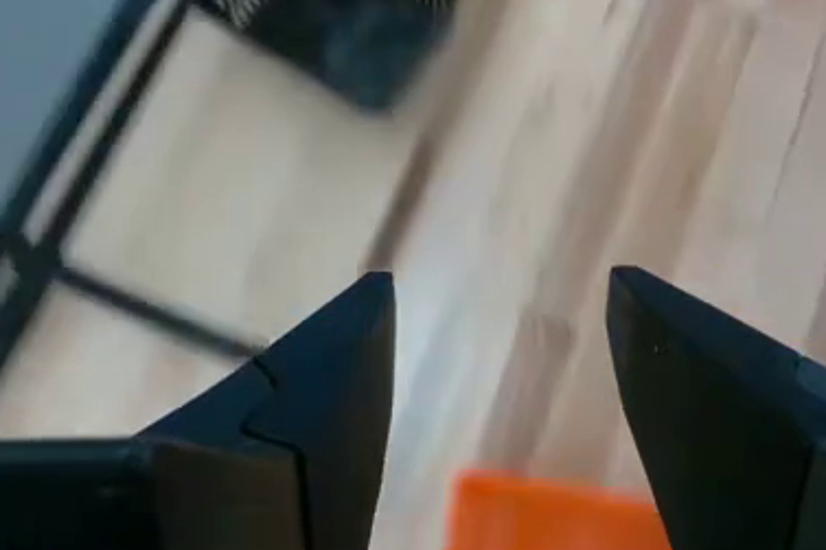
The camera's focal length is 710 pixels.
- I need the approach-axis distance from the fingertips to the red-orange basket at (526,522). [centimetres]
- approximately 22.1 centimetres
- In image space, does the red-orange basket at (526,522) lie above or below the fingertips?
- below
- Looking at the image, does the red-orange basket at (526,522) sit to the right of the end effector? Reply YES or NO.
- YES
